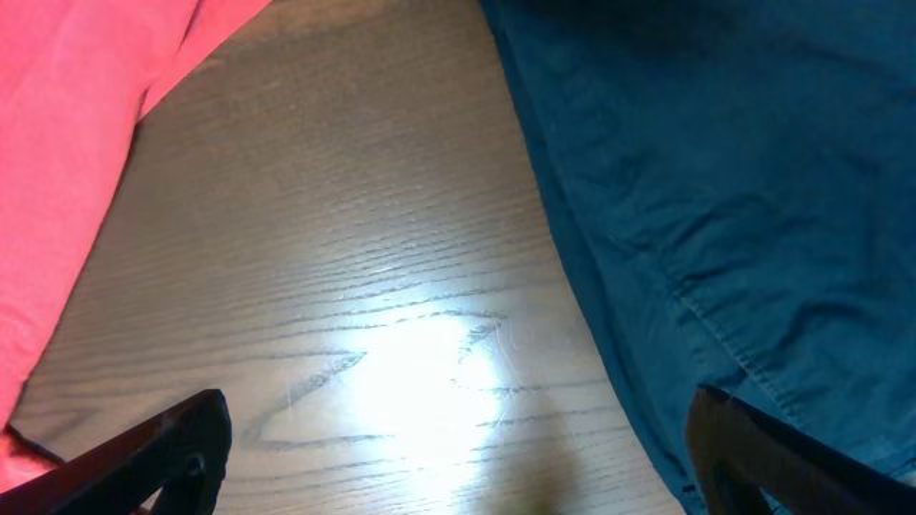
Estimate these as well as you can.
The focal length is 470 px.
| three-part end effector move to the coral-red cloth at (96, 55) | 7.6 inches left, 2.6 inches up, 7.8 inches forward |
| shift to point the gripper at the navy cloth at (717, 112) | 5.0 inches right, 1.6 inches up |
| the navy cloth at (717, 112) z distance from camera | 8.9 inches |
